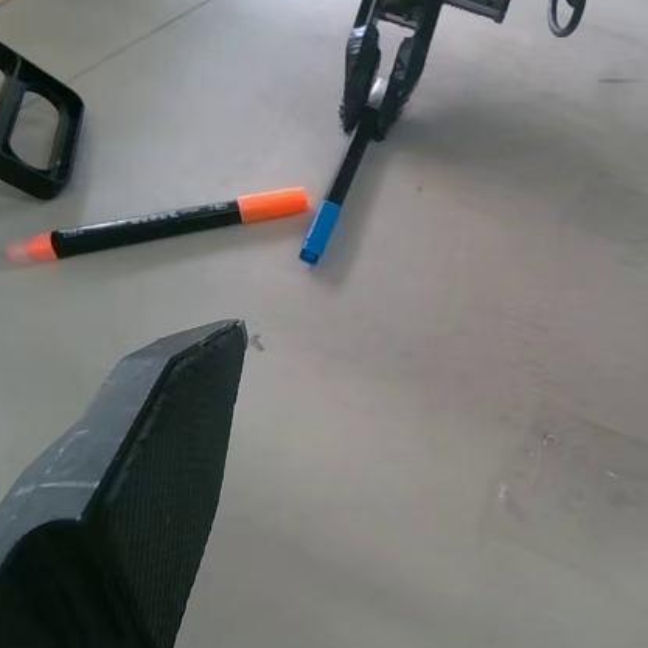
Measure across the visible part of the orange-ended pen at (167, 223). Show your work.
True size ≈ 13.1 cm
Edge pixels: (6, 254), (307, 197)
Apparent size = √((307 - 6)² + (254 - 197)²) = 306 px
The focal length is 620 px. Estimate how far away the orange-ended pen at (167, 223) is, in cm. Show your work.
Distance from the camera = focal length × true size / apparent size = 620 × 13.1 / 306 = 26.5 cm
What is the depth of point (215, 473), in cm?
8.5
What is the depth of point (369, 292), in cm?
26.2
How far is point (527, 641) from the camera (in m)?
0.184
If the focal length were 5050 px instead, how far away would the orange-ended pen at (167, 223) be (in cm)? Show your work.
Distance from the camera = focal length × true size / apparent size = 5050 × 13.1 / 306 = 216.2 cm
